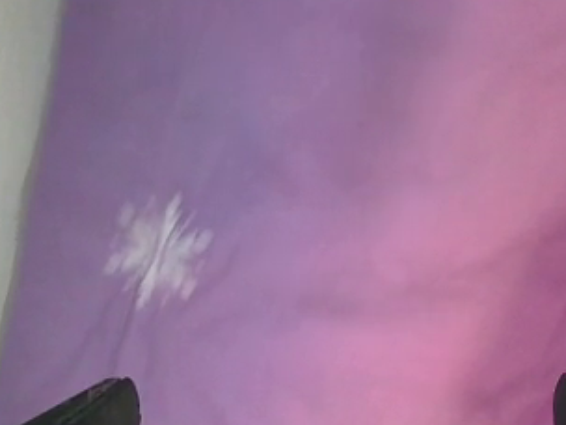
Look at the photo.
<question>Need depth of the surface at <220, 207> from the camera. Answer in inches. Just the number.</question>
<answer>11.9</answer>
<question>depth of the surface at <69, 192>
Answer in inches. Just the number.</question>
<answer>11.6</answer>
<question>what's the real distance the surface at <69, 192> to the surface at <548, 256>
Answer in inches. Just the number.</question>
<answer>8.3</answer>
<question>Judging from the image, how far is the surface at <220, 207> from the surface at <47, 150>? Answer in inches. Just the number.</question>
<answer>2.7</answer>
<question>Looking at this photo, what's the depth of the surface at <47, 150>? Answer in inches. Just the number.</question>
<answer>11.4</answer>
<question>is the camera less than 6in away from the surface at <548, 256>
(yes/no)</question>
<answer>No.</answer>
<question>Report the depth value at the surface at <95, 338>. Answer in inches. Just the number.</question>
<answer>12.2</answer>
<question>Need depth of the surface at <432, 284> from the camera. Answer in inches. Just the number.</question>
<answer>12.7</answer>
